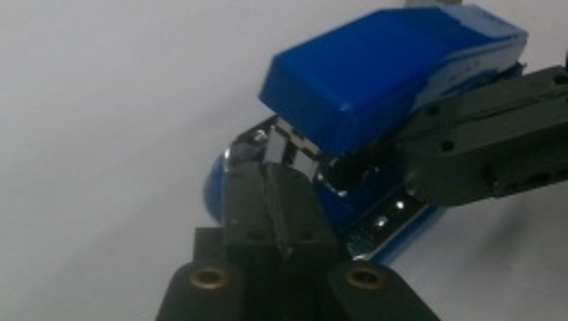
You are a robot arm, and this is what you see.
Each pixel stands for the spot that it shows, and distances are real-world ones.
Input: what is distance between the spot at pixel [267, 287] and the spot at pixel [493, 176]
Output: 0.073 m
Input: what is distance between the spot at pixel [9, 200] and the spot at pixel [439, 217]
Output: 0.135 m
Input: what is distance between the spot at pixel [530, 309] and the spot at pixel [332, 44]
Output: 0.096 m
